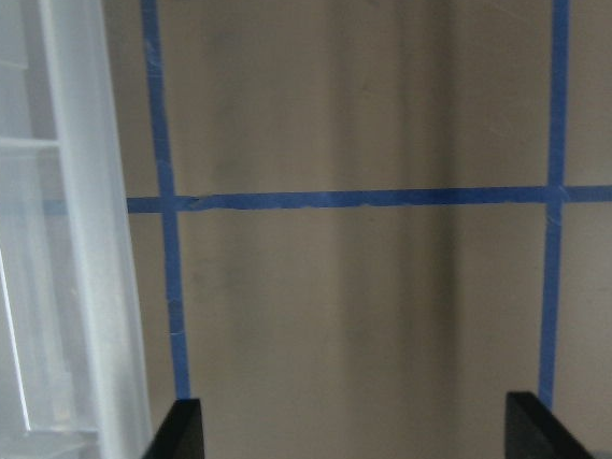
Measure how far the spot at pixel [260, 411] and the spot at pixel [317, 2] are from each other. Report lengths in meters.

~0.260 m

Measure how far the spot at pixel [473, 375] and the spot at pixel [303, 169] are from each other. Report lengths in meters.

~0.174 m

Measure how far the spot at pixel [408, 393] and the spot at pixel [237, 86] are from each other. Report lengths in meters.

~0.224 m

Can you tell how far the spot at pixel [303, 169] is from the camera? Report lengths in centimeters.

~30.6 cm

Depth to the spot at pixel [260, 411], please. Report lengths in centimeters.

~33.6 cm

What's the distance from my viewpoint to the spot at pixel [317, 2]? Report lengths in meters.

~0.288 m

